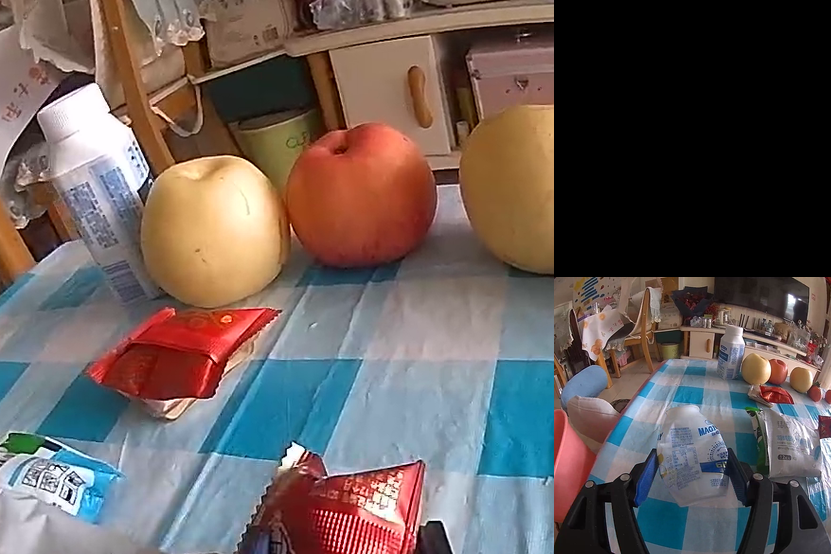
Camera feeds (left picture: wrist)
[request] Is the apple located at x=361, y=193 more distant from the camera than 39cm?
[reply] no
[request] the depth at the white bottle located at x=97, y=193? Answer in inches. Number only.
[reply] 12.5
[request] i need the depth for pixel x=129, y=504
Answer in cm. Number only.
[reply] 21.2
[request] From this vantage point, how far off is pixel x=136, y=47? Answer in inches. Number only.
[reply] 49.6
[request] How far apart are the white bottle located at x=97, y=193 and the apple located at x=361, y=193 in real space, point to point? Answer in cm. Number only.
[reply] 14.9
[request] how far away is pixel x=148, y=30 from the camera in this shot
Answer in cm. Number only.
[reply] 125.6
